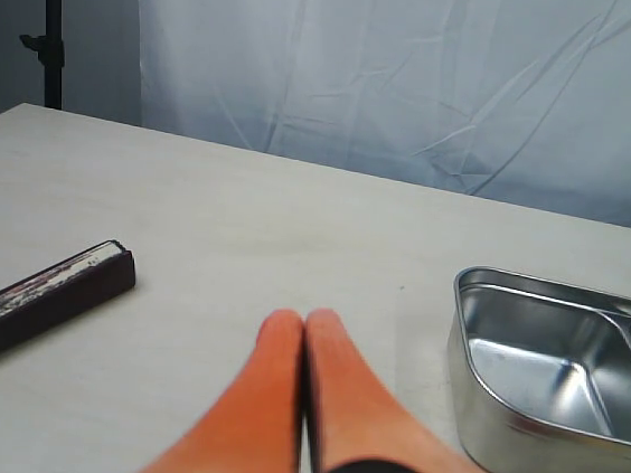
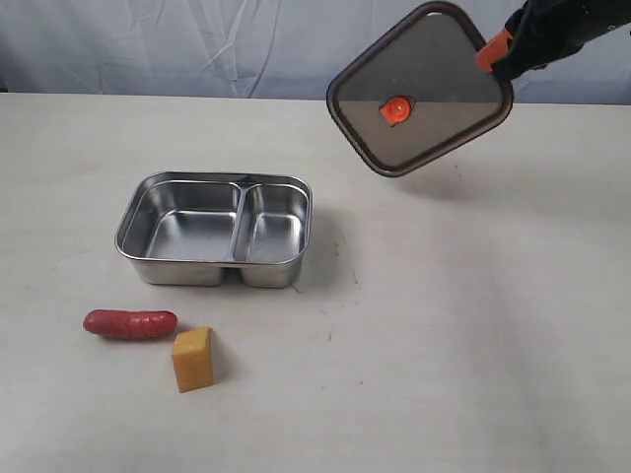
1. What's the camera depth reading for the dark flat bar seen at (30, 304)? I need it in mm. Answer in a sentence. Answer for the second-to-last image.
The photo places the dark flat bar seen at (30, 304) at a depth of 364 millimeters.
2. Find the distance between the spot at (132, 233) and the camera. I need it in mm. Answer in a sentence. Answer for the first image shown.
The spot at (132, 233) has a depth from the camera of 502 millimeters.
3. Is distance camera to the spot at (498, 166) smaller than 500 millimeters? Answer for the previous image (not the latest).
No
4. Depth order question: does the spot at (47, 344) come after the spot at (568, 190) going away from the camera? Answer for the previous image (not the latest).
No
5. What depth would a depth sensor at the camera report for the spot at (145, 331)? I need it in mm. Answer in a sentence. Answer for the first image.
By my estimate, the spot at (145, 331) is 401 millimeters from the camera.
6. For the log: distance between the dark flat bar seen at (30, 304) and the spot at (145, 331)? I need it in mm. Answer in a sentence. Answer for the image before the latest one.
Between the dark flat bar seen at (30, 304) and the spot at (145, 331), the distance is 79 millimeters.
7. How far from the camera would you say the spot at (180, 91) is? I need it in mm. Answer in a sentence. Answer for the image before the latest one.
The spot at (180, 91) sits 769 millimeters from the camera.
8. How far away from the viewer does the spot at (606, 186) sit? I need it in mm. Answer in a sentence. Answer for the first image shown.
The z-distance from the camera to the spot at (606, 186) is 769 millimeters.
